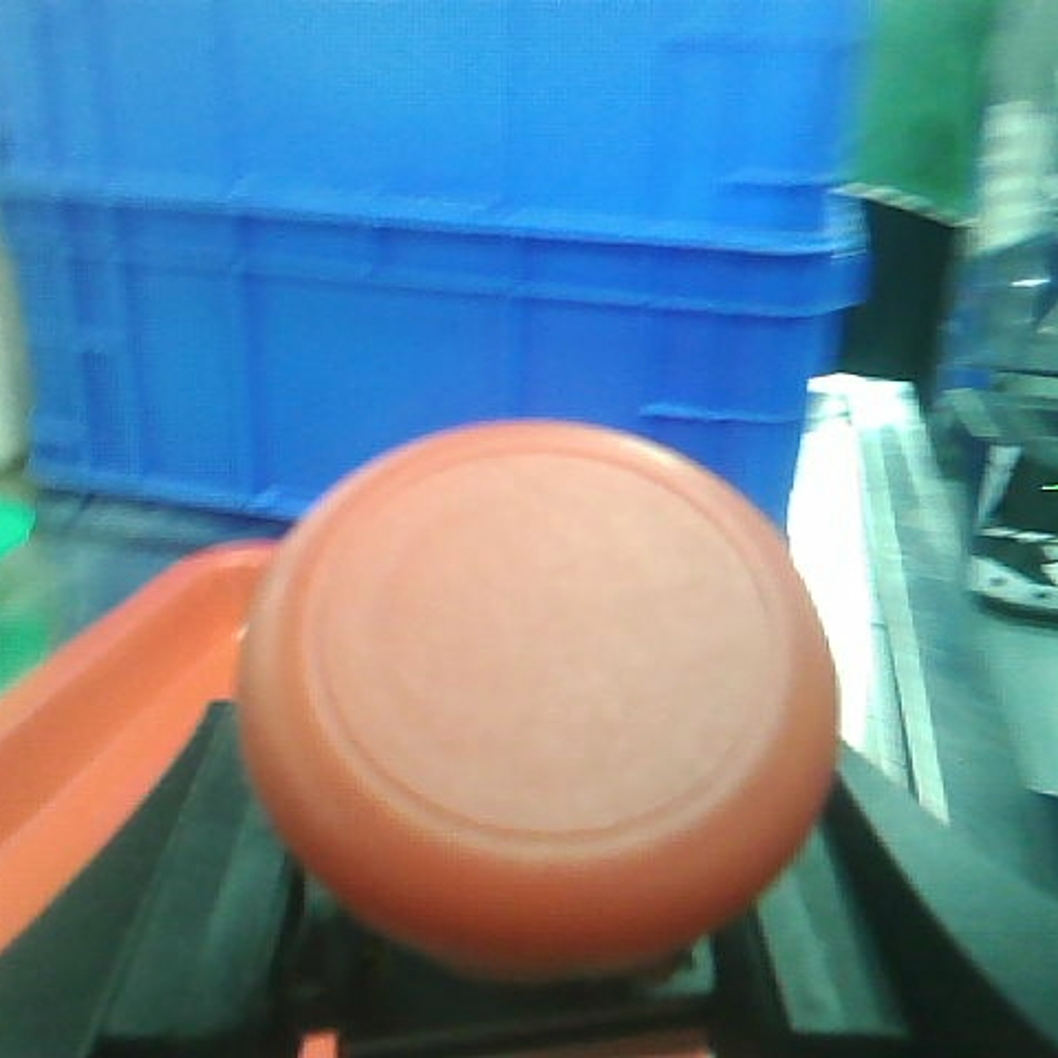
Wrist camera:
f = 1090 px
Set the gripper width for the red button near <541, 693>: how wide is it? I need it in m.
That'd be about 0.041 m.
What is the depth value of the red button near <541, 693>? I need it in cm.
7.4 cm.
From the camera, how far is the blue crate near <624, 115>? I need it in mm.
Approximately 456 mm.
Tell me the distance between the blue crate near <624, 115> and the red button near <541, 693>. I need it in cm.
Looks like 42.1 cm.
